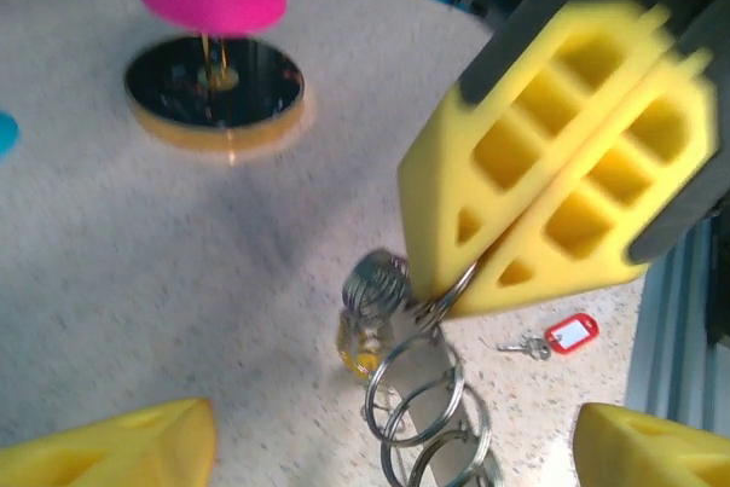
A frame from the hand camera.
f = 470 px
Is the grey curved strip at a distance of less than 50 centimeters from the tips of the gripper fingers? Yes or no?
yes
